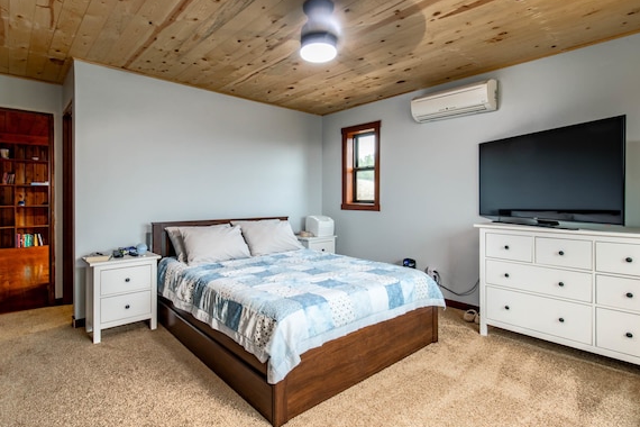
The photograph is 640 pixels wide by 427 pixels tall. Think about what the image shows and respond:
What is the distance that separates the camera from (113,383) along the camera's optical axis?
2.25 metres

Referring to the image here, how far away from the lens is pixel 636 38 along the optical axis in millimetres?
2737

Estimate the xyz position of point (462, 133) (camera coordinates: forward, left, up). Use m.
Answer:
(3.74, -1.47, 0.84)

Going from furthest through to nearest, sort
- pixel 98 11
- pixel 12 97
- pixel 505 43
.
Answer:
pixel 12 97
pixel 505 43
pixel 98 11

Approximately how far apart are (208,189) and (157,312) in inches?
56.9

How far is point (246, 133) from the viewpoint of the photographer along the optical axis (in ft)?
14.3

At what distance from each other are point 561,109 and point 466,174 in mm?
968

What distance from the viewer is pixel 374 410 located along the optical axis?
2.03 m

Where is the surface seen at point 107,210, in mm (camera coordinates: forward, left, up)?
(3296, 2032, 28)

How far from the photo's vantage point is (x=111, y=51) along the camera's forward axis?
9.52ft

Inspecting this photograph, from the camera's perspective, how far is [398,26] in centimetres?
253

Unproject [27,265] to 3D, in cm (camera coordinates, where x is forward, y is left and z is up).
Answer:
(575, 490, -87)

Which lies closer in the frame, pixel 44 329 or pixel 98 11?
pixel 98 11

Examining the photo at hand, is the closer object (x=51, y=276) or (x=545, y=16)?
(x=545, y=16)

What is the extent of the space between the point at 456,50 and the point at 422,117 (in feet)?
3.20

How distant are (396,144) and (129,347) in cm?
346

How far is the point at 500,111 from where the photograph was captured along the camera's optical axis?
3457 millimetres

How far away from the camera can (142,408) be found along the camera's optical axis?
199 cm

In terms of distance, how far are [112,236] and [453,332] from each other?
3284 millimetres

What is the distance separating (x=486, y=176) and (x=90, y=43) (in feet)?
11.7

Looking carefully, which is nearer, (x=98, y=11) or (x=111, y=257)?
(x=98, y=11)

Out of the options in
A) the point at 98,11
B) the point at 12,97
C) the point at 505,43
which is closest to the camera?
the point at 98,11

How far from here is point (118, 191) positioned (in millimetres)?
3360
